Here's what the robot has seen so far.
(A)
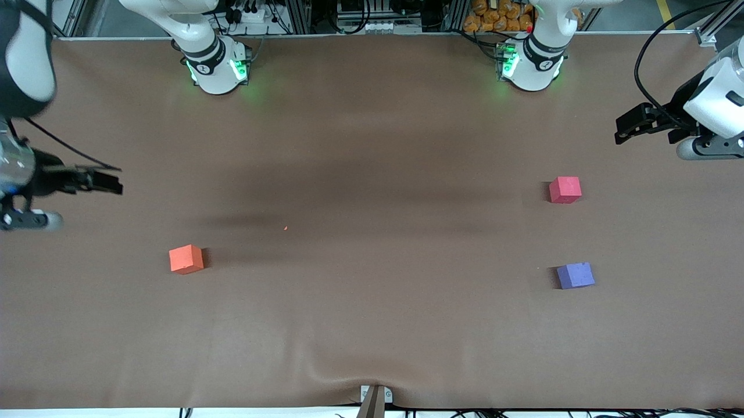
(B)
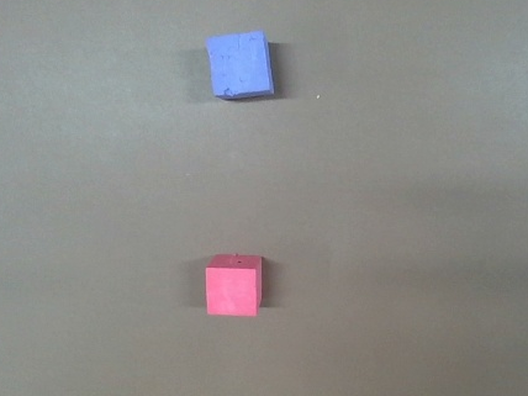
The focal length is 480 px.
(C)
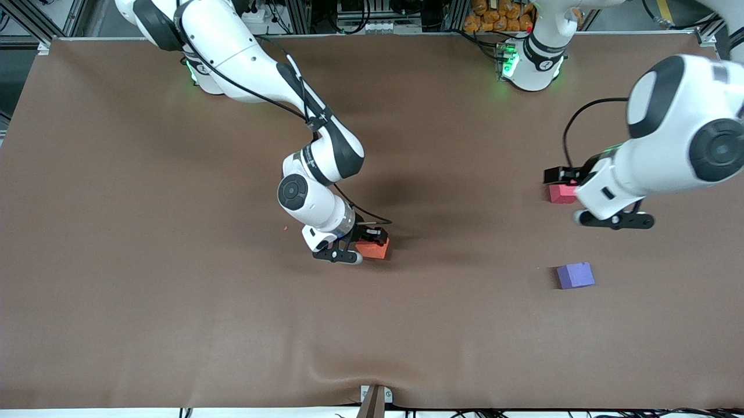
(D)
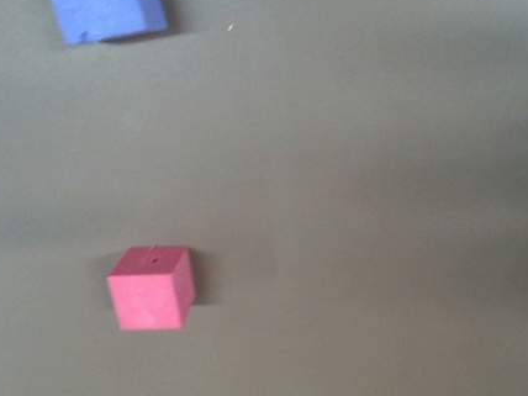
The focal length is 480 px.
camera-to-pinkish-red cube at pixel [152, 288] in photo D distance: 17.2 inches
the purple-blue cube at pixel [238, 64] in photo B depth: 19.8 inches
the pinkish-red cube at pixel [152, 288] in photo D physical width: 3.3 inches
